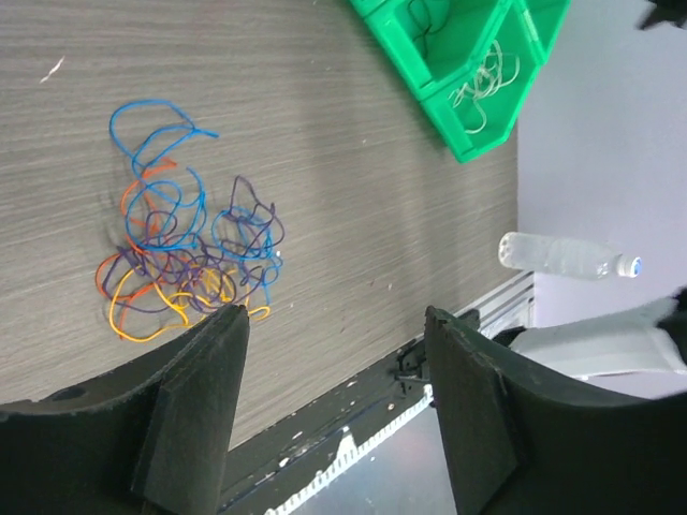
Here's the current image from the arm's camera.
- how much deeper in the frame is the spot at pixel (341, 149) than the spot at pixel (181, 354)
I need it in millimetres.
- 386 mm.
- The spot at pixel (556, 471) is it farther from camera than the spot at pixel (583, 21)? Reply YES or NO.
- NO.
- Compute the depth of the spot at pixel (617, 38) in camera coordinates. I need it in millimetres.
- 626 mm.
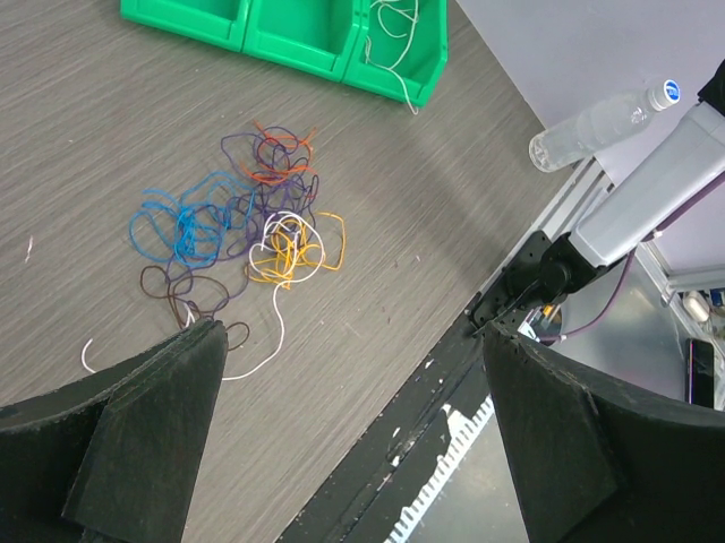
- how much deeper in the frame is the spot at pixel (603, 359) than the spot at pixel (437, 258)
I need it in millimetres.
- 106 mm.
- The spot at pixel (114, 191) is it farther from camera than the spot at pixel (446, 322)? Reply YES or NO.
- NO.
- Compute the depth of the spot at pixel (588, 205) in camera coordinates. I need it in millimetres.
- 755 mm.
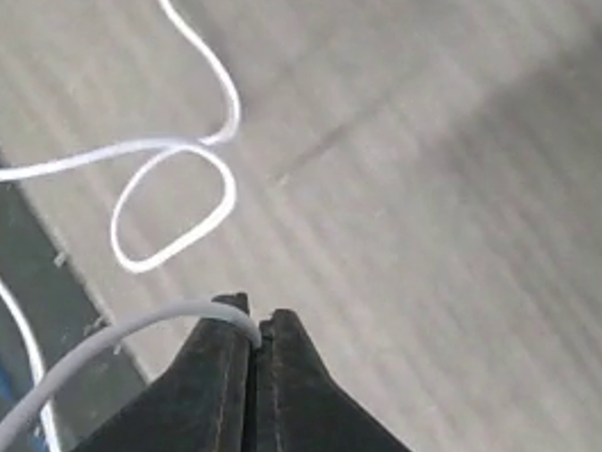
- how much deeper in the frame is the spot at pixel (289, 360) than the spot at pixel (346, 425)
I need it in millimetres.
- 21 mm.
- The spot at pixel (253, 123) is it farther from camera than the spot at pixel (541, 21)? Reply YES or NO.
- YES.
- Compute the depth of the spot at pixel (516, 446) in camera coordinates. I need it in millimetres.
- 211 mm.
